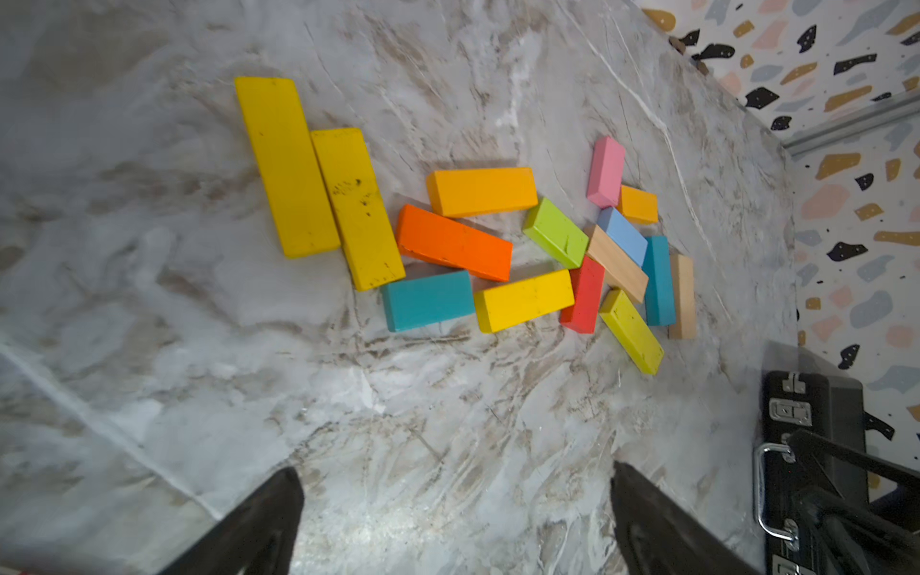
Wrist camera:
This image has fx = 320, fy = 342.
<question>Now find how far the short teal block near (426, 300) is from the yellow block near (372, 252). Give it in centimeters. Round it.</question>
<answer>approx 5 centimeters</answer>
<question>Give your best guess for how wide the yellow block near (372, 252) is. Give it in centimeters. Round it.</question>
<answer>I'd estimate 3 centimeters.</answer>
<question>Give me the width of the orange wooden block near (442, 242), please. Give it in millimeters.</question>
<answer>The orange wooden block near (442, 242): about 31 millimeters.</answer>
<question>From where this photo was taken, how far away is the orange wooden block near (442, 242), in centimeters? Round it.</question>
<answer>The camera is 23 centimeters from the orange wooden block near (442, 242).</answer>
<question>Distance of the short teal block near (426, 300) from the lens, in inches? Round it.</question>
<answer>Close to 8 inches.</answer>
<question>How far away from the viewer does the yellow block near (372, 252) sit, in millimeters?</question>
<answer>Around 201 millimeters.</answer>
